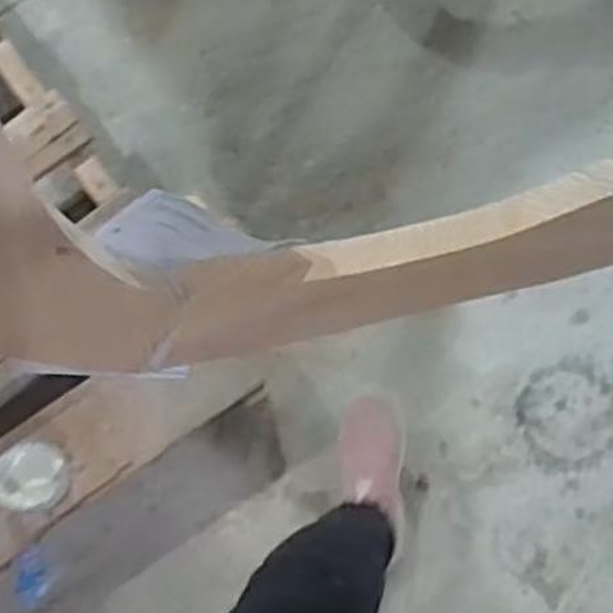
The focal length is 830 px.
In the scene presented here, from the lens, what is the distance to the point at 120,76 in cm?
136.4

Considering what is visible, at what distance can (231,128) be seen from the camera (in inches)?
52.18

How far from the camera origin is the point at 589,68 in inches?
53.37

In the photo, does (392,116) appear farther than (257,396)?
Yes

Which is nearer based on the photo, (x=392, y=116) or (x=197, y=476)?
(x=197, y=476)

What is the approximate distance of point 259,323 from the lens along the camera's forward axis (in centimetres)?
52.2

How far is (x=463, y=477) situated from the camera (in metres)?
1.19

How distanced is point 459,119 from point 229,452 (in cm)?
64.4

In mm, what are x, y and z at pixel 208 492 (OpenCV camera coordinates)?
(-140, 265, 1186)

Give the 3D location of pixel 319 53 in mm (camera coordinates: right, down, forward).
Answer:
(21, -414, 1348)

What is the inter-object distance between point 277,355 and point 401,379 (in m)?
0.19

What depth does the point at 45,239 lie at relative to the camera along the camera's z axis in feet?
1.26

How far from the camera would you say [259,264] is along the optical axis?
49.6 cm

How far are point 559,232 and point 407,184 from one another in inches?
32.98

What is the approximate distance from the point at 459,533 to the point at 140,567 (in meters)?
0.45

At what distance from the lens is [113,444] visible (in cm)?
109.7

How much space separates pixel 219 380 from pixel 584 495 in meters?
0.54

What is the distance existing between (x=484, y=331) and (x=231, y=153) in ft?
1.58

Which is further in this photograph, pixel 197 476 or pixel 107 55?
pixel 107 55

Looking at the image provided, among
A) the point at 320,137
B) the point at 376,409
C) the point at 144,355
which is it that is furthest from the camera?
the point at 320,137

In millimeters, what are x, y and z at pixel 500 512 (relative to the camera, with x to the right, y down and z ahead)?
(276, 293, 1189)

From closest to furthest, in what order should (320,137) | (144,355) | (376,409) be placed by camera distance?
(144,355)
(376,409)
(320,137)

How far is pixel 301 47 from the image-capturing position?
53.48 inches
